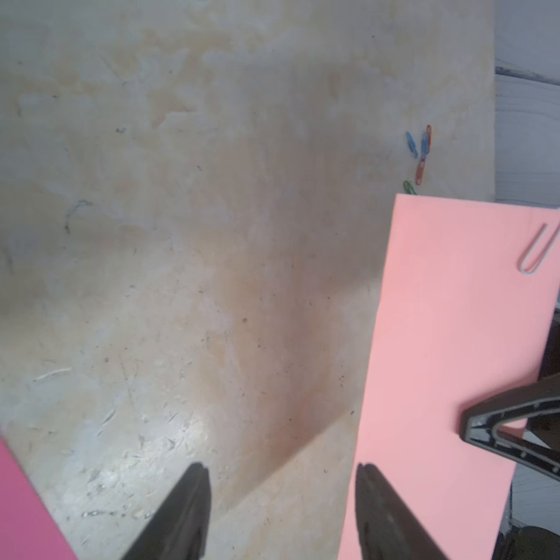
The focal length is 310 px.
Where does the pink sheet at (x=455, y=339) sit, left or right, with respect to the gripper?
For the pink sheet at (x=455, y=339), it's right.

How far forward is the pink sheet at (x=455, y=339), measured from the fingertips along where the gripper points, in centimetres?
The pink sheet at (x=455, y=339) is 5 centimetres ahead.

